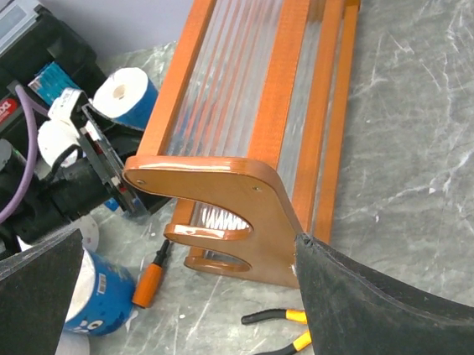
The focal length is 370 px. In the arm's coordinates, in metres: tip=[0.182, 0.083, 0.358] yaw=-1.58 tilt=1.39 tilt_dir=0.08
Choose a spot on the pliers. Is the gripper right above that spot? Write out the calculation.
Pliers: pixel (295, 315)
Where the gripper would land: (317, 339)
Offset right in the image ≈ -0.020 m
Offset up in the image ≈ 0.025 m
Image right, in the arm's axes = (cos(yaw), sin(yaw)) = (cos(-1.58), sin(-1.58)) = (-0.009, -1.000)
Image up, in the arm's axes = (-sin(yaw), cos(yaw)) = (1.000, -0.009)
Move = offset right × image right + offset up × image up = -0.020 × (-0.009, -1.000) + 0.025 × (1.000, -0.009) = (0.025, 0.020) m
Goal = tip + move = (0.182, 0.083) + (0.025, 0.020) = (0.207, 0.103) m
Distance to move = √(0.025² + 0.020²) = 0.032 m
Lined up (within 0.02 m)? 0.032 ≥ 0.02, so no
